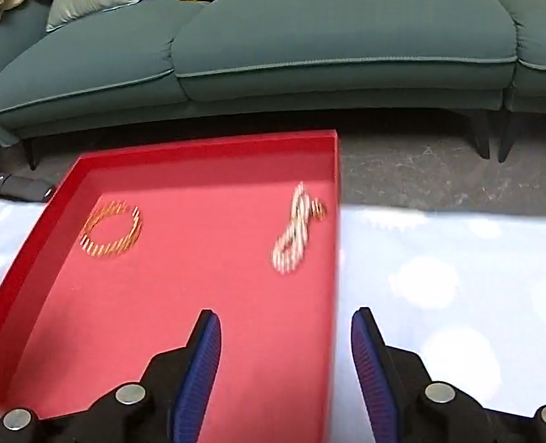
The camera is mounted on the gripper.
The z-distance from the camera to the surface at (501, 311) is 21.7 centimetres.
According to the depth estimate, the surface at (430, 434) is 6.5 centimetres from the camera.
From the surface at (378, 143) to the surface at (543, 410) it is 97.3 centimetres.
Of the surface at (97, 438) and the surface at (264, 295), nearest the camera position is the surface at (97, 438).
